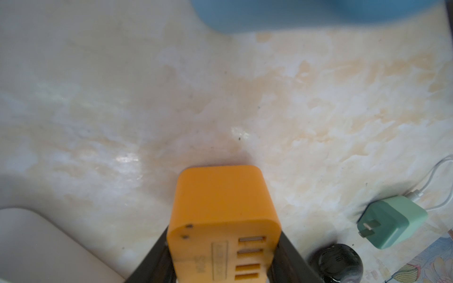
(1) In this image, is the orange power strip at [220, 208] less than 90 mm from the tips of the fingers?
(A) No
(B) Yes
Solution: B
